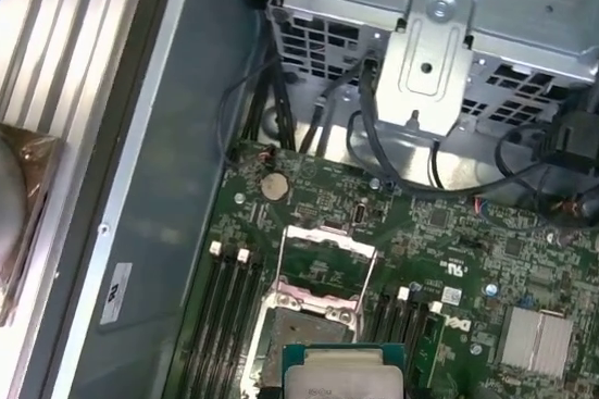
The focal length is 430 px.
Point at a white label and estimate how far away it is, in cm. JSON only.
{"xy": [123, 269], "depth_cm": 20.8}
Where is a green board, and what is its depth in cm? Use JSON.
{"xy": [437, 247], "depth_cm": 31.6}
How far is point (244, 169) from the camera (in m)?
0.322
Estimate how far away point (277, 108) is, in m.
0.333
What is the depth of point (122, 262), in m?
0.205
